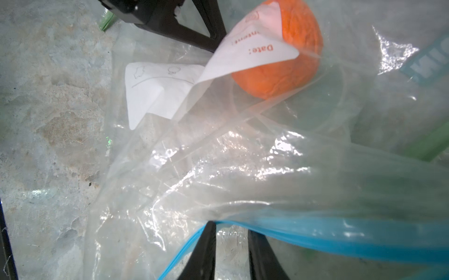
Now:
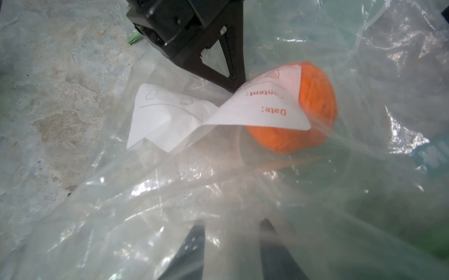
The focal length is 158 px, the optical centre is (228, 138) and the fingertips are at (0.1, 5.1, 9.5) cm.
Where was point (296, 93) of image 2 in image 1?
[278, 29]
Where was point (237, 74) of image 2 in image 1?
[217, 31]
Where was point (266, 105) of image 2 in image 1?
[252, 46]
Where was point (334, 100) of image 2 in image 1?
[317, 27]
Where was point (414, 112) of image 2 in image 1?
[402, 27]
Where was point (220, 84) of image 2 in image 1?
[202, 46]
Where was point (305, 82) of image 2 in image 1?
[285, 15]
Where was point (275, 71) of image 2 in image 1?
[254, 13]
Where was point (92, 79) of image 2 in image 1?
[77, 77]
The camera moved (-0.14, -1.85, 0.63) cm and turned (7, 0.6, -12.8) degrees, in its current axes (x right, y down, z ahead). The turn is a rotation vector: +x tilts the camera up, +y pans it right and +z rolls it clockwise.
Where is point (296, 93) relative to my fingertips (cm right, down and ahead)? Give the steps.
Same point in image 1: (278, 29)
Lens distortion: small, but non-square pixels can throw off triangulation
Depth ≈ 9.7 cm
Right of the camera ≈ 4.2 cm
Down from the camera ≈ -2.6 cm
From the fingertips = (right, down, depth) - fingertips = (4.2, -2.6, 9.7) - (0.1, 5.1, 9.5) = (4.1, -7.7, 0.2) cm
Would the fingertips close on that exact spot? no
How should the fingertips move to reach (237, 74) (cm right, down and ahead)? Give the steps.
Same point in image 1: (217, 31)
Lens distortion: small, but non-square pixels can throw off triangulation
Depth ≈ 14.8 cm
Right of the camera ≈ 0.8 cm
Down from the camera ≈ -5.6 cm
From the fingertips = (right, down, depth) - fingertips = (0.8, -5.6, 14.8) - (0.1, 5.1, 9.5) = (0.7, -10.7, 5.3) cm
Would the fingertips close on that exact spot? no
